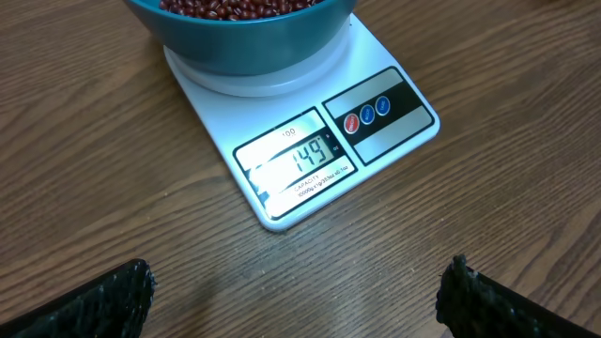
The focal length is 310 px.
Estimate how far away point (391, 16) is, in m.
0.284
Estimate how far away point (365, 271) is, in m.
0.199
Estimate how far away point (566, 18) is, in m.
0.291
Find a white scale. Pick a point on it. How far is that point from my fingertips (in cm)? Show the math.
Where the fingertips would meet: pixel (298, 277), depth ~ 9.5 cm
White scale: pixel (310, 151), depth ~ 20.9 cm
Ahead = object depth - fingertip depth = 20.9 - 9.5 = 11.4 cm
Right of the fingertips ~ 0.7 cm
Down from the fingertips ~ -4.6 cm
Distance = sqrt(ahead**2 + right**2 + down**2) = sqrt(11.4**2 + 0.7**2 + (-4.6)**2) = 12.3 cm
